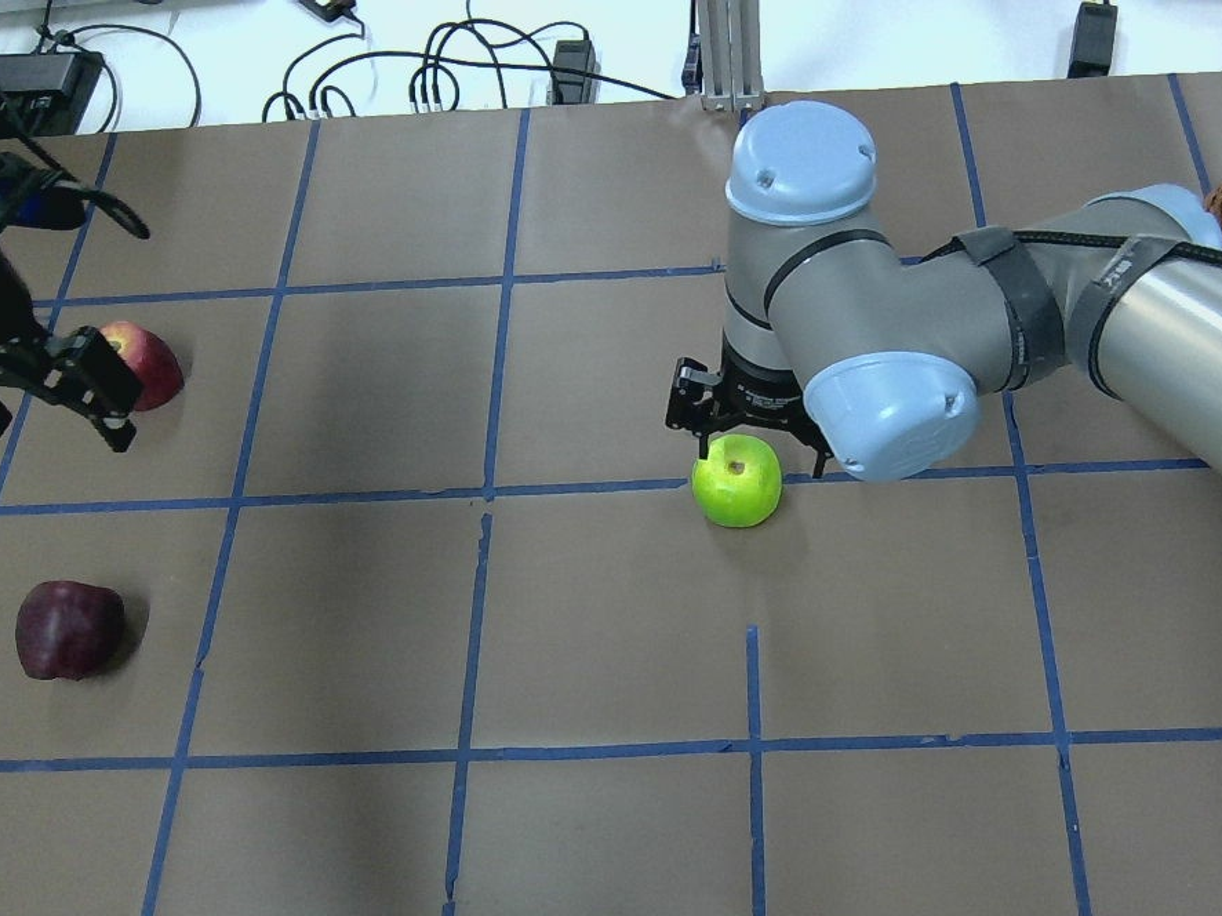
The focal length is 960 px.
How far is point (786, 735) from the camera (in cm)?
79.1
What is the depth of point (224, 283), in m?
1.013
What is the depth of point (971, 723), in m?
0.785
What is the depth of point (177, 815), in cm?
79.3
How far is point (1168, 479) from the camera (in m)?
0.860
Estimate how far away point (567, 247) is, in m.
1.002
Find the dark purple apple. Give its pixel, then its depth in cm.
(66, 628), 79.0 cm
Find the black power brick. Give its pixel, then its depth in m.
(568, 88), 1.168 m
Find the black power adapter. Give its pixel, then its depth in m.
(1093, 42), 1.157 m
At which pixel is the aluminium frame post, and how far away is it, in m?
(731, 75), 1.026 m
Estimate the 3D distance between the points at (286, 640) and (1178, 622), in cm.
76.5
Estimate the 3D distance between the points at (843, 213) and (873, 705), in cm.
44.5
